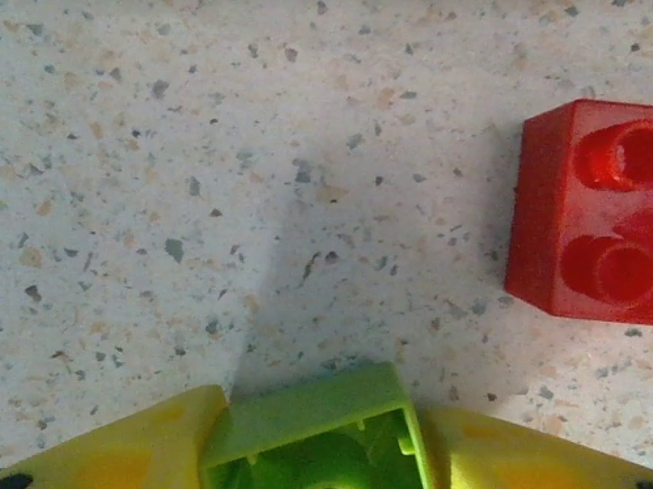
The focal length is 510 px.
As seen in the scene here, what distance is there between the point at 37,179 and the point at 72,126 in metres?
0.012

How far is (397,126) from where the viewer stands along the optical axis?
0.090 m

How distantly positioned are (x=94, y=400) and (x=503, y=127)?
90 mm

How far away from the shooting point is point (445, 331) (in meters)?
0.093

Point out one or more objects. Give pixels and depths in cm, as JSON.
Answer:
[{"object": "light green lego", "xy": [306, 429], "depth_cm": 7.4}, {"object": "red lego", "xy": [634, 233], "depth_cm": 7.0}]

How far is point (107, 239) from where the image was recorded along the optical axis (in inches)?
3.63

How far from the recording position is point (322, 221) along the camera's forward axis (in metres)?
0.092

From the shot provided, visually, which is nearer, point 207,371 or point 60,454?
point 60,454

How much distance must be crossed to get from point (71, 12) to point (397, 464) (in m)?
0.097

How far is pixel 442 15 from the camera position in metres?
0.088

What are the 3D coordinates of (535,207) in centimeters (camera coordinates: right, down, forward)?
(3.4, -0.6, 8.2)

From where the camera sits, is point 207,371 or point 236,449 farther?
point 207,371

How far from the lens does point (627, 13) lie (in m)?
0.088

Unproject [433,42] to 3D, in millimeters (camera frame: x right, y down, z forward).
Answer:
(19, -35, 89)

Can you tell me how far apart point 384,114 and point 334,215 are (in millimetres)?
20

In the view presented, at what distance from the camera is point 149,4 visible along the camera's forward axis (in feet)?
0.291

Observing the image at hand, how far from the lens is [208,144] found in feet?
0.298
